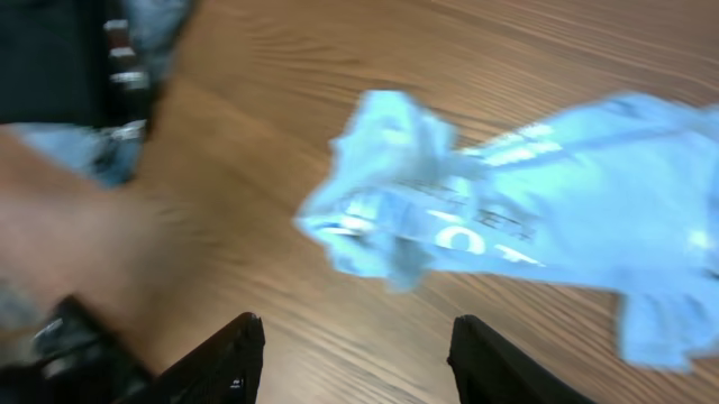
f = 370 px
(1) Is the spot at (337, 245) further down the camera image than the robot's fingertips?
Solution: No
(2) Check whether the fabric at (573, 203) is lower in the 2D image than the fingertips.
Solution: No
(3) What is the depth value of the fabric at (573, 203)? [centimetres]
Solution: 33.1 cm
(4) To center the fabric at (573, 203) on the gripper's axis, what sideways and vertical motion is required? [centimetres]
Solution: Right by 19.7 cm; down by 6.9 cm
